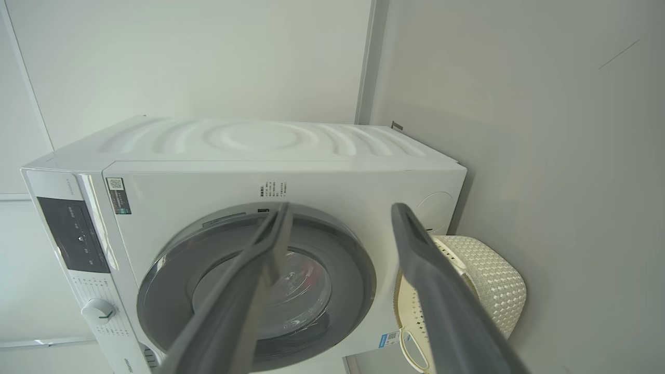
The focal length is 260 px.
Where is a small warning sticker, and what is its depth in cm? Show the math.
Location: (116, 185)
Edges: (113, 177), (123, 214)
Span in the image = √((123 − 113)² + (214 − 177)²) = 38 px
True span ≈ 6.2 cm
Depth = focal length × true span ÷ span in the image = 260 × 6.2 ÷ 38 = 42.4 cm
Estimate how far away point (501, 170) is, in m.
0.50
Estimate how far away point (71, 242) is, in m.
0.41
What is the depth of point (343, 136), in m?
0.71
